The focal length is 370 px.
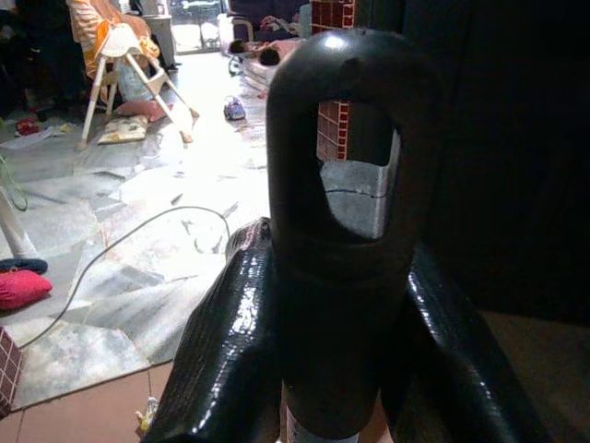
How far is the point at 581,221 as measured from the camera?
88.6cm

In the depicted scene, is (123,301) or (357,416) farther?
(123,301)

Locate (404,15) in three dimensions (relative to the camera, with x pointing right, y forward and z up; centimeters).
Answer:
(21.7, 73.0, 39.3)

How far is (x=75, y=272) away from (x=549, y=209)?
4.741ft

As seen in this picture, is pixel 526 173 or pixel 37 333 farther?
pixel 37 333

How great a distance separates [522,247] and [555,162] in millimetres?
227

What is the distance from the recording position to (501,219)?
92.3 cm

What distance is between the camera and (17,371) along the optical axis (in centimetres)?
96.2

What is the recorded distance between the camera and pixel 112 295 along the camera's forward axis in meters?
1.201

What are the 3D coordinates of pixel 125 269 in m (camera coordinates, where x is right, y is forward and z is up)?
(-0.583, 1.307, -0.182)

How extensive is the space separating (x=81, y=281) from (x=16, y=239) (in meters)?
0.277

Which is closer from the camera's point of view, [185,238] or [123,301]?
[123,301]

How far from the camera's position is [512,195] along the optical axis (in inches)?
35.06

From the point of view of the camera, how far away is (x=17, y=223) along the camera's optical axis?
50.64 inches

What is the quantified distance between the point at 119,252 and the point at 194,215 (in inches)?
13.03

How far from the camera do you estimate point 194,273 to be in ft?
4.195

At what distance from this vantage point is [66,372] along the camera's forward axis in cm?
97.6
